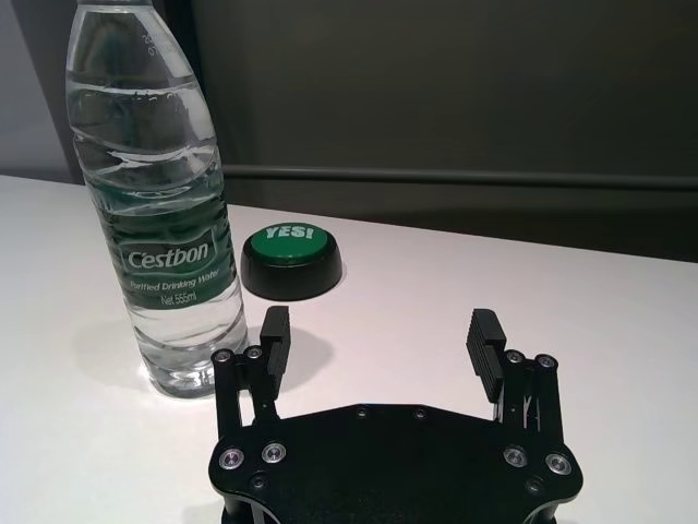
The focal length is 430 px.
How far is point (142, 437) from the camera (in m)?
0.245
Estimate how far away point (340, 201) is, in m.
0.885
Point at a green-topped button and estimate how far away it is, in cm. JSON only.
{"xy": [291, 261], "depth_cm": 33.7}
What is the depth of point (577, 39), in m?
0.676
